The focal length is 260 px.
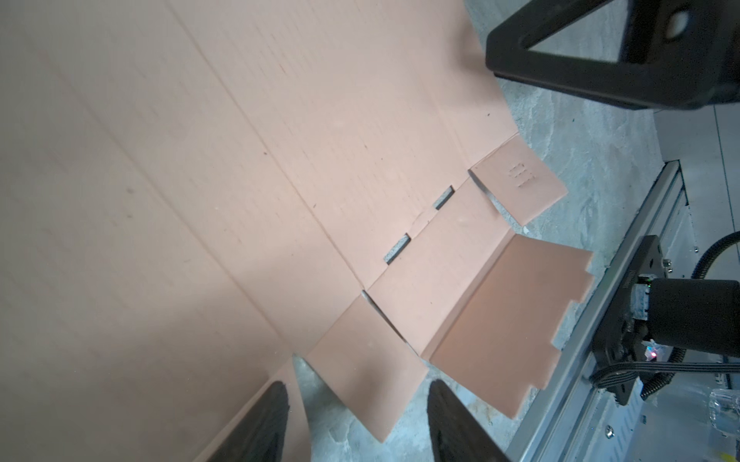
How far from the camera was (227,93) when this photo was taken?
0.10 metres

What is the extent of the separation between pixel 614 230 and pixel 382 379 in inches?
12.82

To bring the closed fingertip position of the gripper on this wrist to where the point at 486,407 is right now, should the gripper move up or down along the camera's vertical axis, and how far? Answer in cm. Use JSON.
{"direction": "down", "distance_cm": 4.5}

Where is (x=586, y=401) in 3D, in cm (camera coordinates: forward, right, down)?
(22.4, 19.9, 12.6)

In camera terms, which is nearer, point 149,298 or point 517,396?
point 149,298

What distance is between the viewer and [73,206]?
0.250 ft

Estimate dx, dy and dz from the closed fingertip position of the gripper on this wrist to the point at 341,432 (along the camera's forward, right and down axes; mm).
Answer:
(20, -6, 26)

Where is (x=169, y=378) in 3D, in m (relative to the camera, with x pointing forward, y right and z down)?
(0.086, -0.062, 0.041)

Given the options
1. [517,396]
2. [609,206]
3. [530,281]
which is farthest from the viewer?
[609,206]

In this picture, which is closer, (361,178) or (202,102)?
(202,102)

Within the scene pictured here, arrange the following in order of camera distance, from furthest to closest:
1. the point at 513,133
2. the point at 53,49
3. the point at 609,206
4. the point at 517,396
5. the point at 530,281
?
the point at 609,206, the point at 513,133, the point at 530,281, the point at 517,396, the point at 53,49

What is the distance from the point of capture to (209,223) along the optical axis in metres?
0.09

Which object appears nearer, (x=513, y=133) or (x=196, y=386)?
(x=196, y=386)

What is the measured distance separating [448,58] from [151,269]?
0.18 m

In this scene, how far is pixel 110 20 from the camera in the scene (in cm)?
8.2

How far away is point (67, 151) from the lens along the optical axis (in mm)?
76

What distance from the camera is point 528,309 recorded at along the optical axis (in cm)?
13.2

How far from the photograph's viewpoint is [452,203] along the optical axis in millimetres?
154

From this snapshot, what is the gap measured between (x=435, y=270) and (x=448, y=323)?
2.9 cm

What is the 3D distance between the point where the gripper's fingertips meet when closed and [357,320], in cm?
3.1

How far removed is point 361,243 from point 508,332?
3.36 inches

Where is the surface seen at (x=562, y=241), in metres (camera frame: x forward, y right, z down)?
(0.226, 0.180, -0.003)

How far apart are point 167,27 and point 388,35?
0.10 m

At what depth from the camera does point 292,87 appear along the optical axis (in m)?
0.11

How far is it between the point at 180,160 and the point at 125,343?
5.8 cm

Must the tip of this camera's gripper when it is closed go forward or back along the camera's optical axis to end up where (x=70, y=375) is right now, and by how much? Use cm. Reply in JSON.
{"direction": "back", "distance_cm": 2.0}

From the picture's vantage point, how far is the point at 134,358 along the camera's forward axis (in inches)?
3.22
